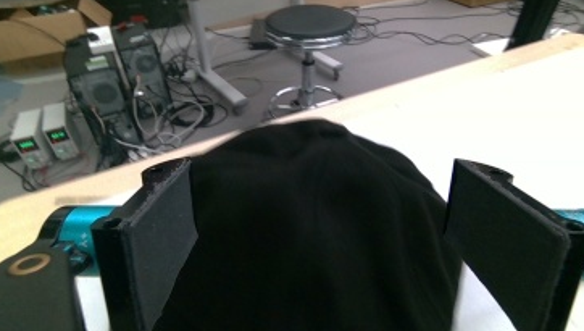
Prompt: Is the gap between the camera and the spot at pixel (x=254, y=112) smaller than 300 cm? Answer yes or no.
Response: Yes.

Prompt: I want to know how far the spot at pixel (x=31, y=138) is from the camera. Measure in cm.
Response: About 126 cm.

Prompt: Report the depth value at the spot at pixel (x=358, y=2). Measure in cm.
Response: About 274 cm.

